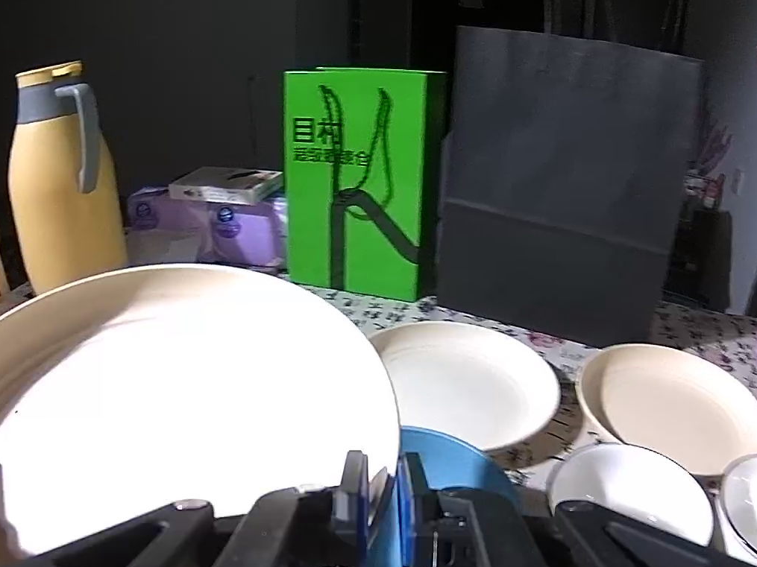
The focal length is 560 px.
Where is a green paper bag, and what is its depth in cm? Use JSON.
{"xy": [360, 130], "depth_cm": 62.4}
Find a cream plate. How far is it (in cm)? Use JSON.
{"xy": [649, 396], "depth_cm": 53.5}
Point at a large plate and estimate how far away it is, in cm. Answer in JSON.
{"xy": [119, 396], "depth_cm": 20.0}
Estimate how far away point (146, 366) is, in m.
0.210
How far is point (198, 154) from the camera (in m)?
3.122
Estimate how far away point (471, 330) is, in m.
0.596
